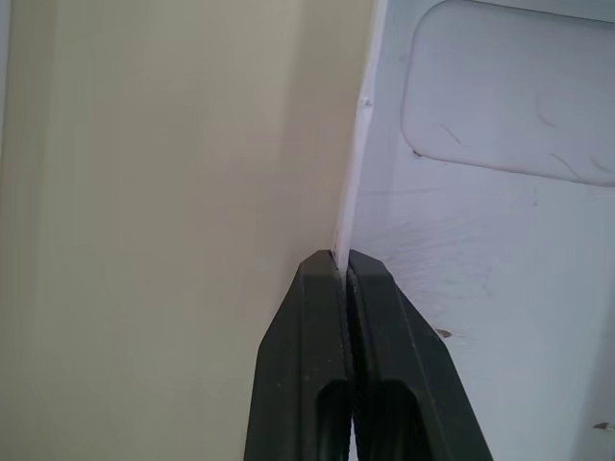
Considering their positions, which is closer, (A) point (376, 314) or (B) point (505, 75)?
(A) point (376, 314)

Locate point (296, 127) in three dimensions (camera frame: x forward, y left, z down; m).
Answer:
(0.107, 0.002, -0.029)

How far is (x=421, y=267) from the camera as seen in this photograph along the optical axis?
10.9cm

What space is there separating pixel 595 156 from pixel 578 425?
0.083 metres

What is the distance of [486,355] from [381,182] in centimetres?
6.1

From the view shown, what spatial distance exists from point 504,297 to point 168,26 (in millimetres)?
124

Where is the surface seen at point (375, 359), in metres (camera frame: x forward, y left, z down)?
(0.061, -0.012, 0.021)

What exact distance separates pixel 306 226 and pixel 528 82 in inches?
2.94

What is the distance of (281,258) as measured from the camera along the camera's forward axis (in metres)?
0.109

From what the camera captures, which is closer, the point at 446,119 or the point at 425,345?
the point at 425,345

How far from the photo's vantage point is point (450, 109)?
0.343 ft

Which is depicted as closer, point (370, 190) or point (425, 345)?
point (425, 345)

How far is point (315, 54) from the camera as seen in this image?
0.344 feet

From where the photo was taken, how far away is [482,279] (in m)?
0.110

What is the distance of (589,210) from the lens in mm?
110

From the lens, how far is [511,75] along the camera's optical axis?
0.105 m

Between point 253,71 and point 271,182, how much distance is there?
0.032 m

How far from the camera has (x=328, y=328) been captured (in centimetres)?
6.5

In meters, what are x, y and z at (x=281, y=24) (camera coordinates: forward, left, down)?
(0.104, 0.006, -0.057)

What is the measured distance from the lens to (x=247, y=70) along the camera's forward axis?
10.6 cm

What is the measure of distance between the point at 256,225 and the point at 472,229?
6.2cm
